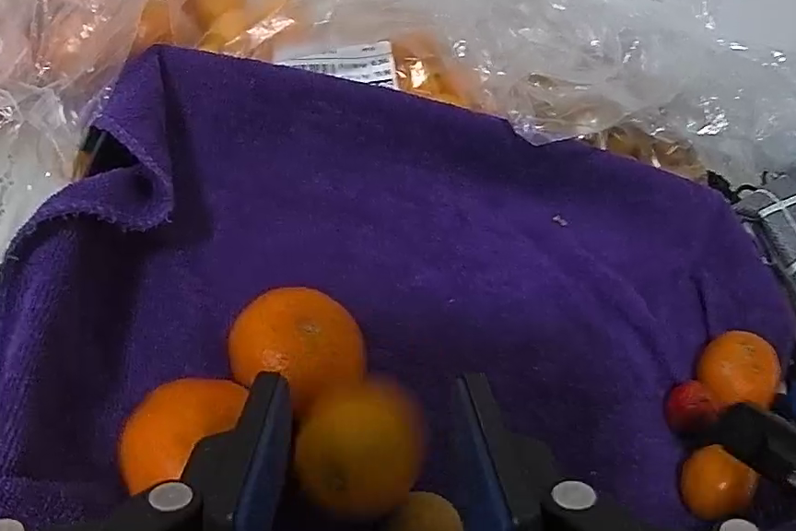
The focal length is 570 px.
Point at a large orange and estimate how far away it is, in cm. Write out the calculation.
Location: (299, 336)
Opposite edges: (261, 294), (321, 392)
Span in pixels = √((321 - 261)² + (392 - 294)²) = 115 px
True span ≈ 3.2 cm
Distance = focal length · true span / span in pixels = 570 · 3.2 / 115 = 15.9 cm
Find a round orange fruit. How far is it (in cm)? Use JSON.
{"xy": [735, 369], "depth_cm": 20.7}
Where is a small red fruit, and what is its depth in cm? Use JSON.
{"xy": [694, 410], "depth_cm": 20.0}
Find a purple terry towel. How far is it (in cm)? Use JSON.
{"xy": [571, 273], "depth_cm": 24.9}
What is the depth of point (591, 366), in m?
0.217
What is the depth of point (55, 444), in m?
0.113
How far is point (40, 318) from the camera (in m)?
0.125
